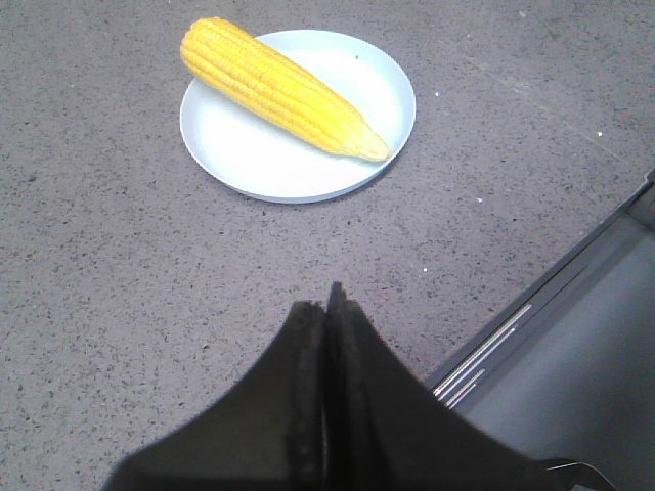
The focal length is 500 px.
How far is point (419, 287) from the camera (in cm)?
32.4
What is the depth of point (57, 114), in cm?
42.5
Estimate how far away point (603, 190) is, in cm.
36.2
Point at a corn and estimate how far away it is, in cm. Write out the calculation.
Location: (232, 61)
Edges: (186, 33), (388, 157)
Span in the image = √((388 - 186)² + (157 - 33)²) = 237 px
Real span ≈ 17.8 cm
Depth = focal length · real span / span in the image = 500 · 17.8 / 237 = 37.6 cm
